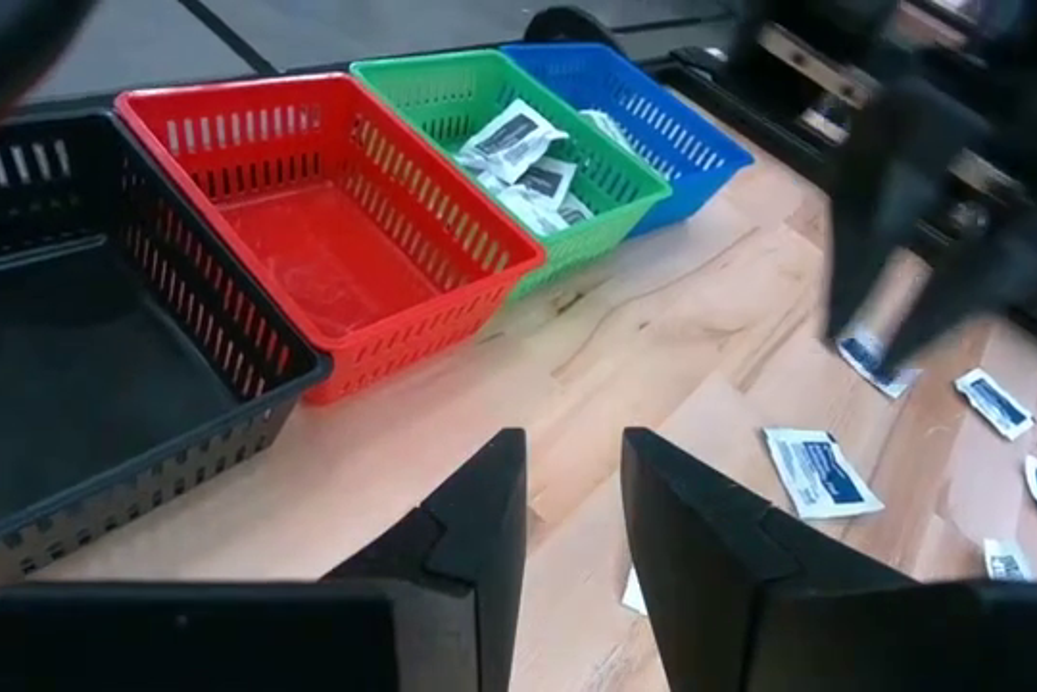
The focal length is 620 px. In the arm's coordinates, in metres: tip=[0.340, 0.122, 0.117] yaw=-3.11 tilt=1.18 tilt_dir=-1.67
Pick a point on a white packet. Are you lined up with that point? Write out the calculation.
White packet: at (826, 487)
Spot straight below the gripper: below the picture
Gap right in the picture ≈ 0.186 m
Gap up in the picture ≈ 0.111 m
Picture right, in the arm's axes = (cos(yaw), sin(yaw)) = (cos(-3.11), sin(-3.11)) = (-1.000, -0.032)
Picture up, in the arm's axes = (-sin(yaw), cos(yaw)) = (0.032, -1.000)
Move = gap right × picture right + gap up × picture up = 0.186 × (-1.000, -0.032) + 0.111 × (0.032, -1.000) = (-0.182, -0.117) m
Goal = tip + move = (0.340, 0.122) + (-0.182, -0.117) = (0.158, 0.005) m
Length of the move = √((-0.182)² + (-0.117)²) = 0.216 m
Lined up (within 0.02 m)? 0.216 ≥ 0.02, so no
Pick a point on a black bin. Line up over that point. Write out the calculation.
Black bin: at (108, 364)
Spot straight below the gripper: below the picture
Gap right in the picture ≈ -0.135 m
Gap up in the picture ≈ 0.096 m
Picture right, in the arm's axes = (cos(yaw), sin(yaw)) = (cos(-3.11), sin(-3.11)) = (-1.000, -0.032)
Picture up, in the arm's axes = (-sin(yaw), cos(yaw)) = (0.032, -1.000)
Move = gap right × picture right + gap up × picture up = -0.135 × (-1.000, -0.032) + 0.096 × (0.032, -1.000) = (0.138, -0.092) m
Goal = tip + move = (0.340, 0.122) + (0.138, -0.092) = (0.478, 0.030) m
Length of the move = √(0.138² + (-0.092)²) = 0.166 m
Lined up before moving (within 0.02 m)? 0.166 ≥ 0.02, so no
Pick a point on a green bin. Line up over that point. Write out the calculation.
Green bin: at (446, 89)
Spot straight below the gripper: below the picture
Gap right in the picture ≈ -0.037 m
Gap up in the picture ≈ 0.312 m
Picture right, in the arm's axes = (cos(yaw), sin(yaw)) = (cos(-3.11), sin(-3.11)) = (-1.000, -0.032)
Picture up, in the arm's axes = (-sin(yaw), cos(yaw)) = (0.032, -1.000)
Move = gap right × picture right + gap up × picture up = -0.037 × (-1.000, -0.032) + 0.312 × (0.032, -1.000) = (0.047, -0.311) m
Goal = tip + move = (0.340, 0.122) + (0.047, -0.311) = (0.387, -0.189) m
Length of the move = √(0.047² + (-0.311)²) = 0.315 m
Lined up before moving (within 0.02 m)? 0.315 ≥ 0.02, so no
